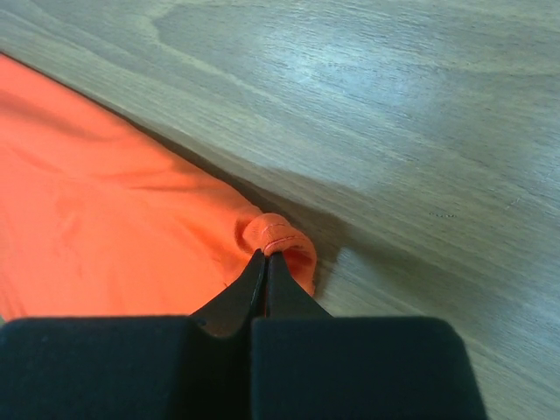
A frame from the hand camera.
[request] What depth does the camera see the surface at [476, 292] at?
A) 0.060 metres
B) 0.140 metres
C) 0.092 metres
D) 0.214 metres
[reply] B) 0.140 metres
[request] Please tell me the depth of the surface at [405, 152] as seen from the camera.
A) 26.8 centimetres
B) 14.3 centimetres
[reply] B) 14.3 centimetres
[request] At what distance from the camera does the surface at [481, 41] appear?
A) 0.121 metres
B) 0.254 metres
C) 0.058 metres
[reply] A) 0.121 metres
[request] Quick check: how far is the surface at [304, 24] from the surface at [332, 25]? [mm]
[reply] 14 millimetres
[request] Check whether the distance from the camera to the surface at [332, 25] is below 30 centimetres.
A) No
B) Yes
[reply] B) Yes
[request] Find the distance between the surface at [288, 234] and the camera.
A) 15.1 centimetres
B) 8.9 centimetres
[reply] A) 15.1 centimetres
